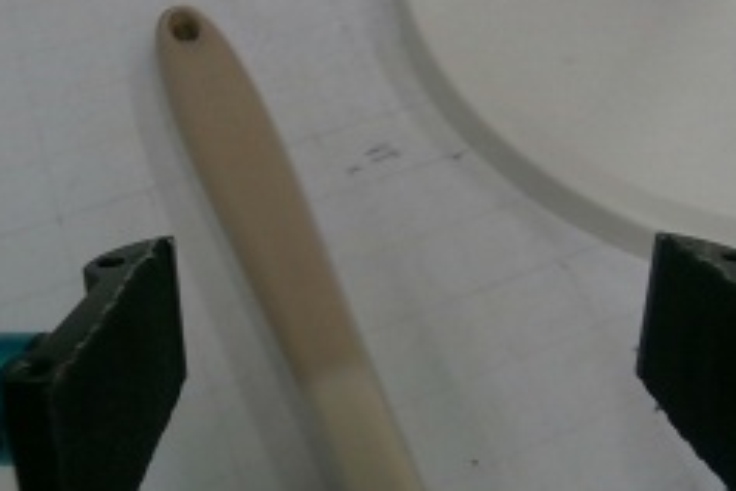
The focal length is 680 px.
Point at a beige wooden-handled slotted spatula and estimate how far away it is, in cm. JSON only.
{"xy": [305, 284], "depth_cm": 15.2}
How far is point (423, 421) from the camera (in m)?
0.16
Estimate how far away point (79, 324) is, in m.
0.08
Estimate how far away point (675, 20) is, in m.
0.20
